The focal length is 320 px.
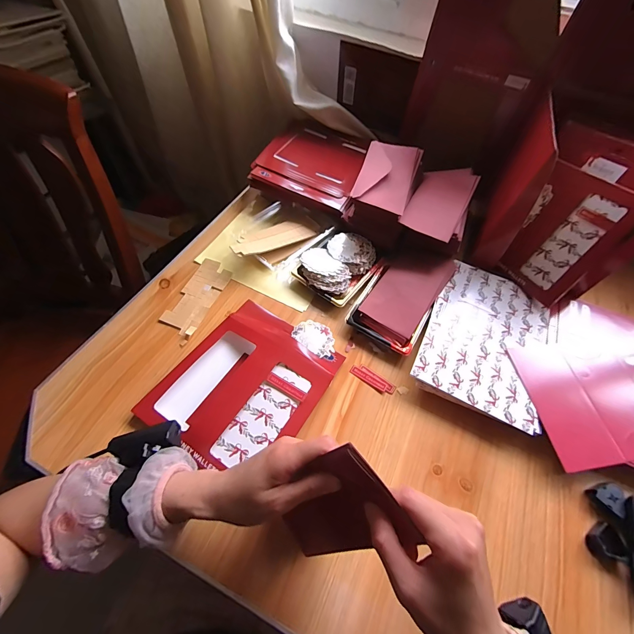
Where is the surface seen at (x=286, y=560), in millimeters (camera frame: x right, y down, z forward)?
(-34, 273, 354)

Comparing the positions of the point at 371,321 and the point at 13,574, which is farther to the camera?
the point at 371,321

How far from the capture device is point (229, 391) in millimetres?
432

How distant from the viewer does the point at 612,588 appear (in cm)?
36.5

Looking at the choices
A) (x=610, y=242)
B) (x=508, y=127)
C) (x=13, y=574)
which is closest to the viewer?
(x=13, y=574)

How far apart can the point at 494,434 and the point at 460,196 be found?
40.9 cm

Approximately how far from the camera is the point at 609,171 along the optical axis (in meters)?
0.48

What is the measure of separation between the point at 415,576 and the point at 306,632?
0.19m

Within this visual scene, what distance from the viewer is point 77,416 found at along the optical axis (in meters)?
0.42

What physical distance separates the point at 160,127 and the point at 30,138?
48.7cm

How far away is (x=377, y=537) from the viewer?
0.24 m

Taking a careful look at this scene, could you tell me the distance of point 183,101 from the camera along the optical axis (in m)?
0.92

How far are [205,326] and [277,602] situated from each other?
362 mm

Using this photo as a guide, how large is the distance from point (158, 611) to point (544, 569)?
1.725 feet

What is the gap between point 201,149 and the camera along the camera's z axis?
3.385ft

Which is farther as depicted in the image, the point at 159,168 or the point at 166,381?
the point at 159,168

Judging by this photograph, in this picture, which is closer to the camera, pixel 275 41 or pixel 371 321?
pixel 371 321

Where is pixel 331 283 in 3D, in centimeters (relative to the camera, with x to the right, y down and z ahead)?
(2.5, -5.6, 53.6)

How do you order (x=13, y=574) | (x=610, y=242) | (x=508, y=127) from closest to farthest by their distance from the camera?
(x=13, y=574) < (x=610, y=242) < (x=508, y=127)

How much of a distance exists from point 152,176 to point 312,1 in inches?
28.70

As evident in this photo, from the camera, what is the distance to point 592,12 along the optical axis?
466 millimetres

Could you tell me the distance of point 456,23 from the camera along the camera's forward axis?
53.3cm

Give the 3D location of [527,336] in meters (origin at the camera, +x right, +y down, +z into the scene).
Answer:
(0.338, 0.032, 0.508)
